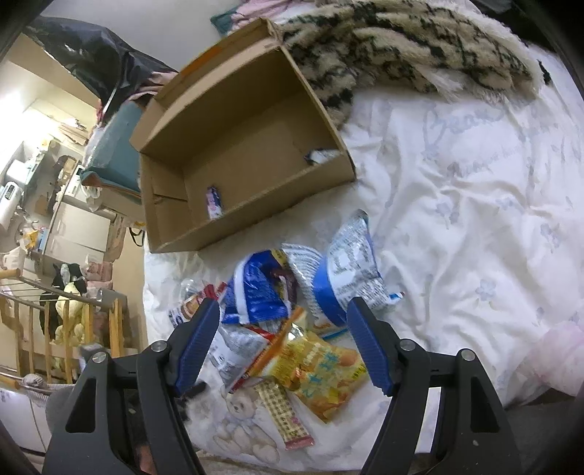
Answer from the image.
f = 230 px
The distance of the pink stick pack at (285, 417) from the box at (175, 205) is about 0.357 m.
The spot at (130, 339) is at a depth of 1.296 m.
Of the white bedspread at (475, 219) and the small pink packet at (214, 202), the camera is farther from the small pink packet.
